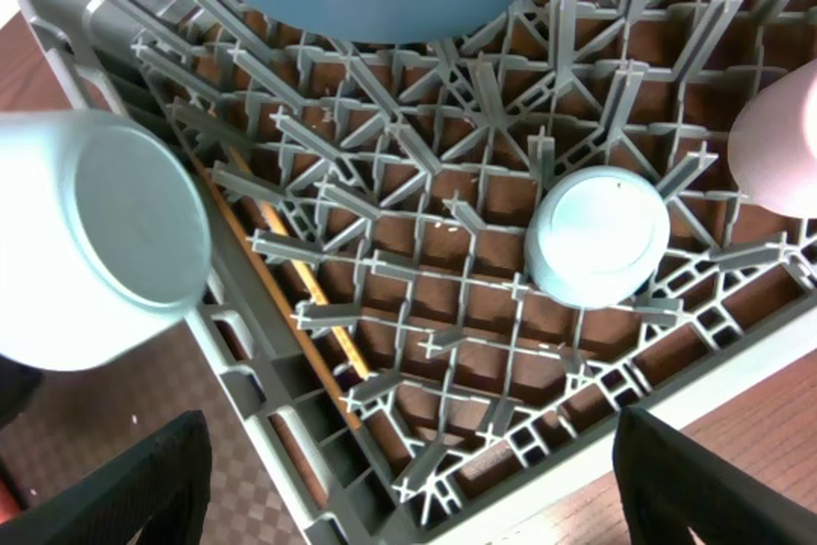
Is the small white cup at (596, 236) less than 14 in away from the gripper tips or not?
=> yes
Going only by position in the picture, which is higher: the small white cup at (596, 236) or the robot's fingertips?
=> the small white cup at (596, 236)
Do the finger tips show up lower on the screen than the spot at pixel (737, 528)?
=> no
